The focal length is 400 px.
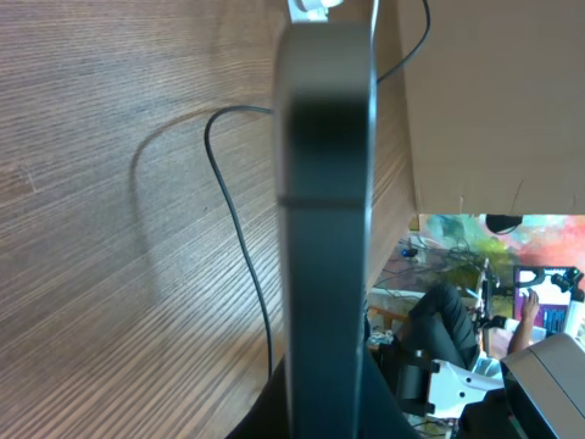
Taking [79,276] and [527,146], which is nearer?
[79,276]

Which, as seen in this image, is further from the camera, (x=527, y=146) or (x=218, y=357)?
(x=527, y=146)

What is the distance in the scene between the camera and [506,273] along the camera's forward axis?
2.187 meters

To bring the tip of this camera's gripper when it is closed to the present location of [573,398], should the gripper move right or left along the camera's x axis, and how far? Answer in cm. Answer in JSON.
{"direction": "right", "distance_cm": 7.0}

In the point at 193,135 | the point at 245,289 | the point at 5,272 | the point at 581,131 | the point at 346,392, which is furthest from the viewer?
the point at 581,131

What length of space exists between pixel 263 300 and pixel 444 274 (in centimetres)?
206.1

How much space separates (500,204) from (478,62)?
308 millimetres

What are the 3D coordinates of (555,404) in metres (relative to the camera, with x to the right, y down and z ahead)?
(0.073, 0.051, 0.102)

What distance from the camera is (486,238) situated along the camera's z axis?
2.229 metres

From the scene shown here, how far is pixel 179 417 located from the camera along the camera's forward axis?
0.358 meters

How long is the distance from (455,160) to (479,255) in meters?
1.664

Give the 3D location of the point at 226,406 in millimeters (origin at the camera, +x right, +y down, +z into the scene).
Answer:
(-67, 191, 409)

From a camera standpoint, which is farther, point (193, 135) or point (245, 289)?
point (245, 289)

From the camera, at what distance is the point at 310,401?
0.063m

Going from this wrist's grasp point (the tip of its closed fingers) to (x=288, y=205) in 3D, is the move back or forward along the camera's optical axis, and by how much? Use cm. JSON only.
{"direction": "back", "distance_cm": 4.4}

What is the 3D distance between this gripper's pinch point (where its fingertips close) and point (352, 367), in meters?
0.037

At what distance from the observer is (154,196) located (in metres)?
0.326

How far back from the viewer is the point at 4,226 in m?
0.243

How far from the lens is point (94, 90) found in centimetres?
28.2

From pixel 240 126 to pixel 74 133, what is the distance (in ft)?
0.542

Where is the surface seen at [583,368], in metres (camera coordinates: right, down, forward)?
(0.084, 0.043, 0.106)

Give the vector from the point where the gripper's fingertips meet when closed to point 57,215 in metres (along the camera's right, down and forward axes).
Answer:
(-0.158, -0.037, 0.172)

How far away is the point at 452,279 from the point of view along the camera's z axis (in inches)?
86.96

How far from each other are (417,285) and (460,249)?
0.366 meters

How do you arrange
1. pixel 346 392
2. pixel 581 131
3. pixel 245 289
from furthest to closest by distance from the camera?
pixel 581 131 → pixel 245 289 → pixel 346 392

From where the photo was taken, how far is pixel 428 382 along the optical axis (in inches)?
17.86

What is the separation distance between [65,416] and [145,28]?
283 millimetres
